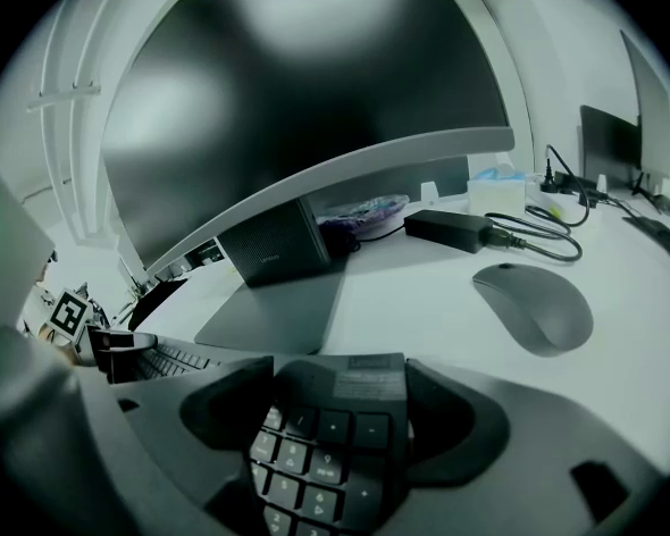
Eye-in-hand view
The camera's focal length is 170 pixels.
<question>Where along the depth axis is pixel (327, 119), counting from the camera?
[A] 4.6 cm
[B] 1.2 cm
[C] 2.4 cm
[D] 8.9 cm</question>
<answer>D</answer>
<question>Where along the depth axis is pixel (259, 336), counting from the camera?
[A] 9.5 cm
[B] 3.1 cm
[C] 5.4 cm
[D] 16.8 cm</question>
<answer>D</answer>
<question>Where along the depth axis is pixel (195, 211), counting from the camera?
[A] 7.9 cm
[B] 25.6 cm
[C] 14.3 cm</question>
<answer>C</answer>
